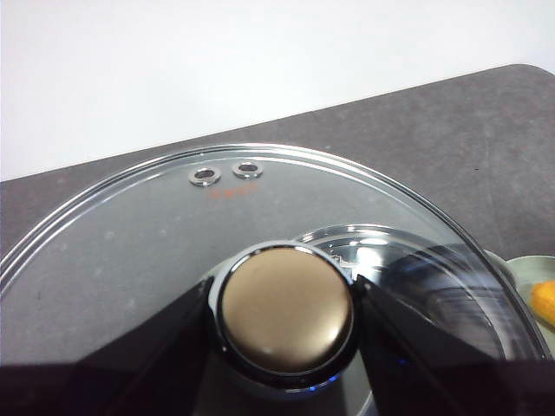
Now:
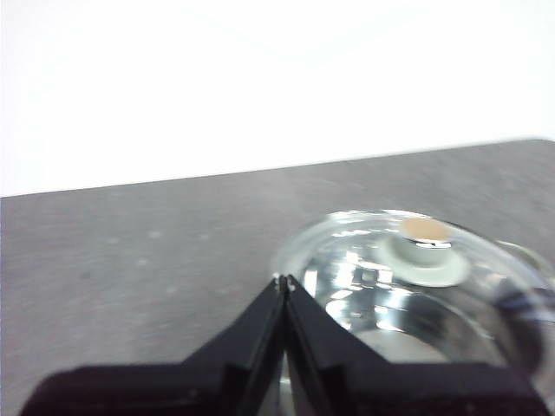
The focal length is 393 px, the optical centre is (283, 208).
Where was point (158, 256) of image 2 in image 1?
[114, 262]
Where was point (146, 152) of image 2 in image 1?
[87, 132]
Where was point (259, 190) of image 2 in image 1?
hidden
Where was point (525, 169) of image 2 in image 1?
[502, 107]
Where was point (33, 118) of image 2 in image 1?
out of view
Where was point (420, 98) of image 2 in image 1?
[389, 33]
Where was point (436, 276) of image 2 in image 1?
hidden
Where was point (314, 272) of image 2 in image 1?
hidden
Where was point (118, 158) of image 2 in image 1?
[56, 142]
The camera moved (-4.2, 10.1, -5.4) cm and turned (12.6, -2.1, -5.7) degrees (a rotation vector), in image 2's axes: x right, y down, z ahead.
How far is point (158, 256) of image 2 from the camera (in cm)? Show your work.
Same point in image 1: (114, 262)
Lens distortion: small
Without the rotation = (114, 262) rotated by (-12.6, 2.1, 5.7) degrees = (114, 335)
Disparity in y = 335 − 256 = 79 px
Pixels from centre = 335 − 208 = 127 px
Depth = (focal length × move down − pixels from centre × move ahead) / disparity = (393 × 10.1 − 127 × (-5.4)) / 79 = (3969.3 − (-685.8)) / 79 = 4655.1 / 79 = 58.9 cm
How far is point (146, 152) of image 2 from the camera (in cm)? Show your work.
Same point in image 1: (87, 132)
Lens distortion: small
Without the rotation = (87, 132) rotated by (-12.6, 2.1, 5.7) degrees = (113, 202)
Disparity in y = 202 − 152 = 50 px
Pixels from centre = 202 − 208 = -6 px
Depth = (focal length × move down − pixels from centre × move ahead) / disparity = (393 × 10.1 − (-6) × (-5.4)) / 50 = (3969.3 − 32.4) / 50 = 3936.9 / 50 = 78.7 cm
